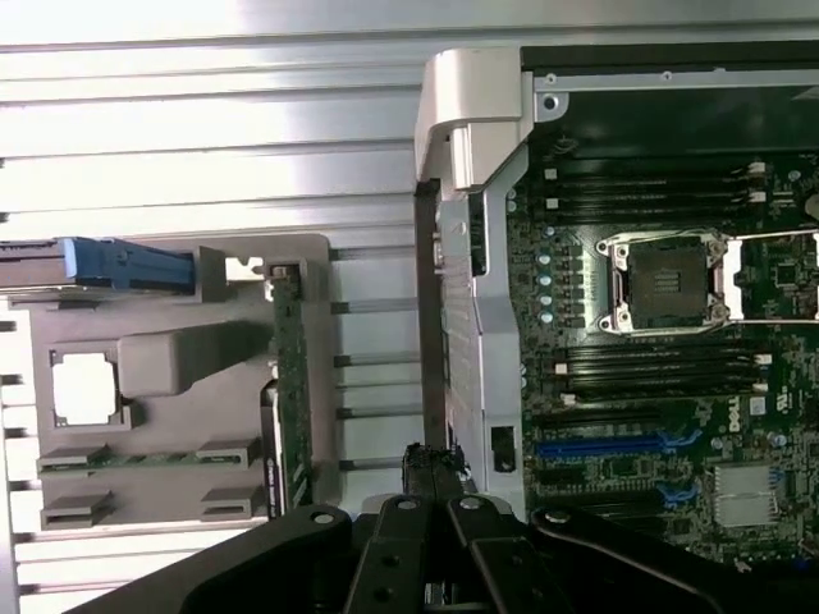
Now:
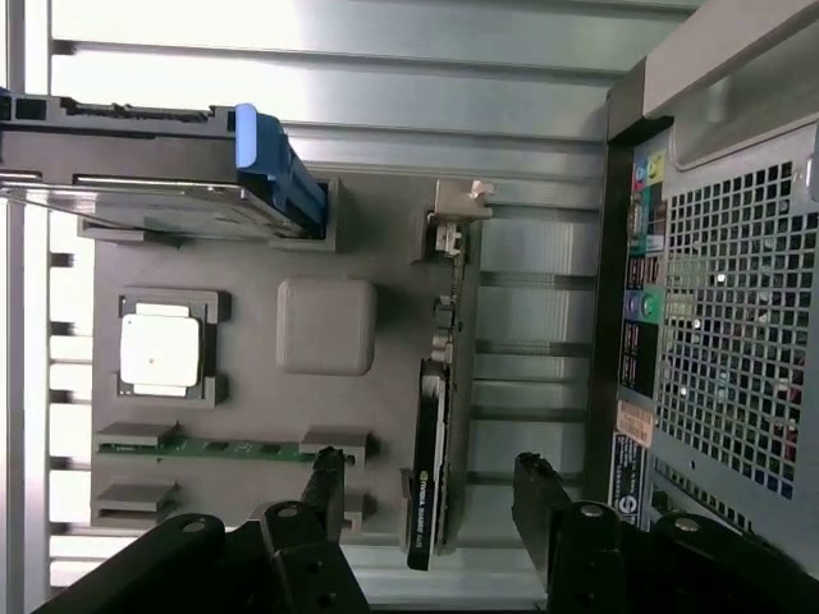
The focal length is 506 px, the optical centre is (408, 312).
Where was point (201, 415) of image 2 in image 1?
[123, 436]
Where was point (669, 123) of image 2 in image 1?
[439, 182]
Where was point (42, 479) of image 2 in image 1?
[5, 499]
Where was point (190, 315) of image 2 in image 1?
[105, 359]
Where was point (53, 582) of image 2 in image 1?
[20, 582]
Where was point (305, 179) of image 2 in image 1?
[153, 260]
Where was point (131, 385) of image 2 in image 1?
[64, 418]
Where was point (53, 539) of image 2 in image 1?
[17, 546]
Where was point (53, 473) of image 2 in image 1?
[13, 494]
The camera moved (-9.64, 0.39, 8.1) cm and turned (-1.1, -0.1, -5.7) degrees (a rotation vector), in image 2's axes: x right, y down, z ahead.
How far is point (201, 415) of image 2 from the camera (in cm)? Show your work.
Same point in image 1: (123, 436)
Lens distortion: small
Without the rotation = (123, 436) rotated by (1.1, 0.1, 5.7) degrees = (115, 397)
Shift in x = 115 - 201 = -86 px
Pixels from centre = 115 - 408 = -293 px
Depth = (focal length × move right - pixels from centre × move ahead) / shift = (506 × (-9.64) - (-293) × 8.1) / (-86) = (-4877.84 - (-2373.3)) / (-86) = -2504.54 / (-86) = 29.1 cm
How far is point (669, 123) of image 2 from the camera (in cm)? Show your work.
Same point in image 1: (439, 182)
Lens distortion: small
Without the rotation = (439, 182) rotated by (1.1, 0.1, 5.7) degrees = (453, 175)
Shift in x = 453 - 669 = -216 px
Pixels from centre = 453 - 408 = 45 px
Depth = (focal length × move right - pixels from centre × move ahead) / shift = (506 × (-9.64) - 45 × 8.1) / (-216) = (-4877.84 - 364.5) / (-216) = -5242.34 / (-216) = 24.3 cm
